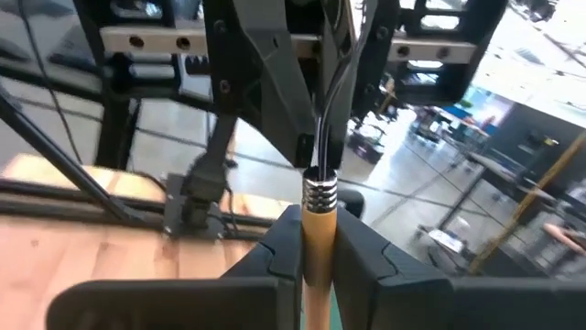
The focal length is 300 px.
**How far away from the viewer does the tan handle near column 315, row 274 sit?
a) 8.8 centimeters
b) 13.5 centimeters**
a)

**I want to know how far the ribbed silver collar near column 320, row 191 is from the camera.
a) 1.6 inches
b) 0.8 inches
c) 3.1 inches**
c)

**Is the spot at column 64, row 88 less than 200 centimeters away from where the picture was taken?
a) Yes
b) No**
a)

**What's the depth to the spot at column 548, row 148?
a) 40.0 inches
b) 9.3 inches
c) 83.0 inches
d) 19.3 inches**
c)

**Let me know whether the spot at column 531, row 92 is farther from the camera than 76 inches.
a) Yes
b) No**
a)

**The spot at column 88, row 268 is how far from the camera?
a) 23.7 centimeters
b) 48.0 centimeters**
b)

